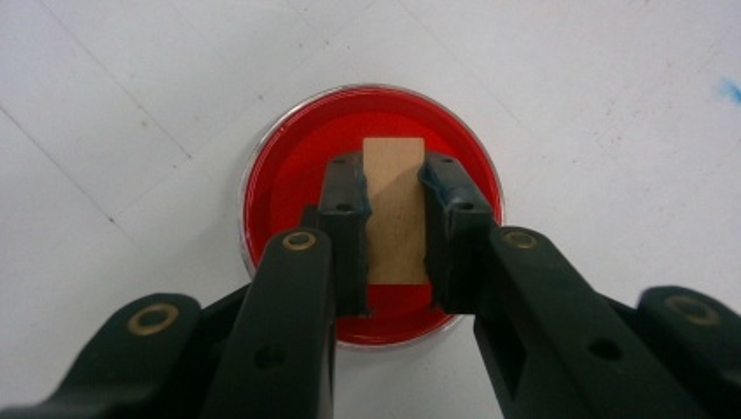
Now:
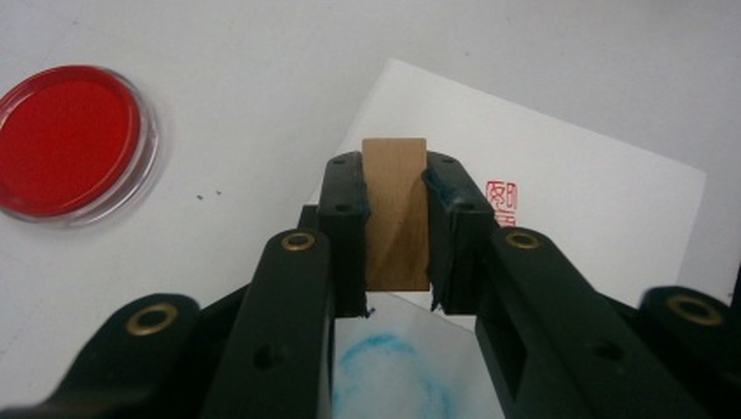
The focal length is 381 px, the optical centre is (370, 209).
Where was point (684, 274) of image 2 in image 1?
out of view
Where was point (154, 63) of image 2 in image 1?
[497, 119]
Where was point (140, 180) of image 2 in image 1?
hidden
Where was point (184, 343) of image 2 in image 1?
on the gripper
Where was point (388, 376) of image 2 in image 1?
out of view
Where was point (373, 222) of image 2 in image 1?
moved
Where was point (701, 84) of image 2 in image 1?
out of view
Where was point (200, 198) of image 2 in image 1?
hidden
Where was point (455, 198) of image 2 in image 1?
on the gripper
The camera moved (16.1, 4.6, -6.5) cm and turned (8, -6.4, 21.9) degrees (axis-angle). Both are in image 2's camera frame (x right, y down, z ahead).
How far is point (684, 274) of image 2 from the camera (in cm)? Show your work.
In image 1: out of view, so can't triangulate
Estimated depth ~ 15.2 cm
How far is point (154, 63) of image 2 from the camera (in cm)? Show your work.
In image 1: (497, 119)
Lens distortion: small
With the camera's turn undone = (497, 119) rotated by (-8, 6.4, -21.9) degrees = (507, 121)
Disparity in x = 507 - 154 = 353 px
Pixels from centre = 507 - 370 = 137 px
Depth = (focal length * move right - pixels from centre * move ahead) / disparity = (381 * 16.1 - 137 * (-6.5)) / 353 = (6134.1 - (-890.5)) / 353 = 7024.6 / 353 = 19.9 cm
